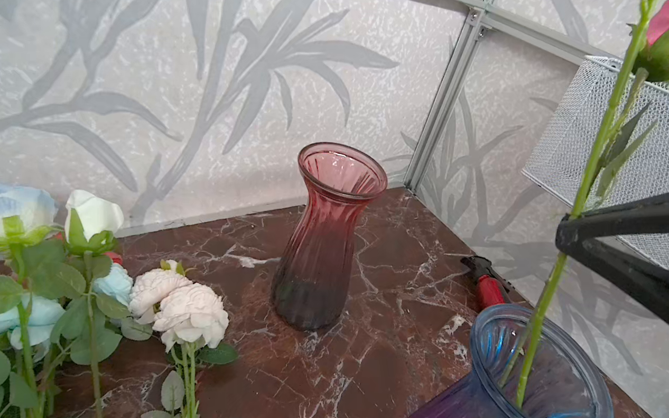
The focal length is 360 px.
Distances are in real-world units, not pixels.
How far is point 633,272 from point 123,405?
0.440 m

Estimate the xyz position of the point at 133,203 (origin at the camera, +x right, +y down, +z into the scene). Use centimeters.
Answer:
(-29.7, -0.5, 55.6)

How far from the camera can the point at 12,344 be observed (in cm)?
32.1

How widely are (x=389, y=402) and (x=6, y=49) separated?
548mm

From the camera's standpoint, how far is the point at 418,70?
28.84 inches

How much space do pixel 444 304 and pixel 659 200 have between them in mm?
431

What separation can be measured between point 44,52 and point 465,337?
0.627 m

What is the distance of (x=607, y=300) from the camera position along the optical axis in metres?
0.584

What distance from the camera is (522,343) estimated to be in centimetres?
25.6

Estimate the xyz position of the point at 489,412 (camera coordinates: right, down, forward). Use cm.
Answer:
(10.5, 12.9, 22.3)

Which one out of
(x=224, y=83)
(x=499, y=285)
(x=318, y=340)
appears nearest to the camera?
(x=318, y=340)

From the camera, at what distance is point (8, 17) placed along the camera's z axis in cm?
38.8

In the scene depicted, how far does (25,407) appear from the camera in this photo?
29.2 centimetres

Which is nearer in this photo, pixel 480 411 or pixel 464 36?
pixel 480 411

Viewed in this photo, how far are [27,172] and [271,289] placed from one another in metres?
0.321

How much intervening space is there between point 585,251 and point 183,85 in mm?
501

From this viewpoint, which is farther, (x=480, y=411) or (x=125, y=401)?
(x=125, y=401)

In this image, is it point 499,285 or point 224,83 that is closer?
point 224,83

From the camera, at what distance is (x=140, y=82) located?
18.87 inches

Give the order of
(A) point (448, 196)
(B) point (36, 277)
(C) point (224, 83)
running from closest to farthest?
(B) point (36, 277) < (C) point (224, 83) < (A) point (448, 196)

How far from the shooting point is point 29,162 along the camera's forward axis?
18.12 inches

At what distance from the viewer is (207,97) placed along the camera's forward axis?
536 millimetres

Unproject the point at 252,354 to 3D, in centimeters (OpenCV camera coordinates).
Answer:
(-9.8, 16.7, 43.0)
